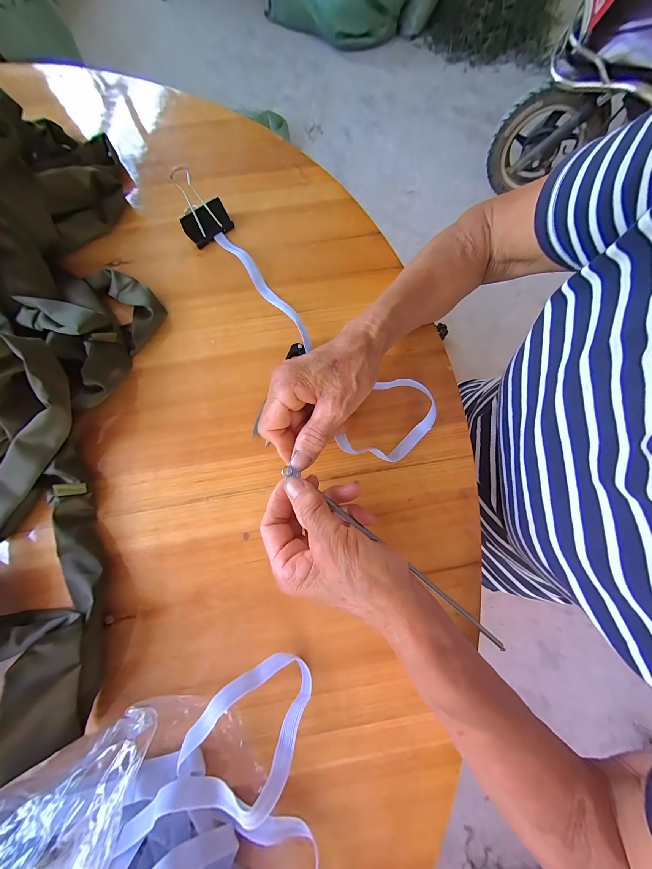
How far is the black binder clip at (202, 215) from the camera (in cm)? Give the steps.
Edge pixels: (174, 169), (215, 239)
True size ≈ 8.8 cm
Apparent size = √((215 - 174)² + (239 - 169)²) = 81 px
Focal length ≈ 280 px
Distance = focal length · true size / apparent size = 280 · 8.8 / 81 = 30.4 cm
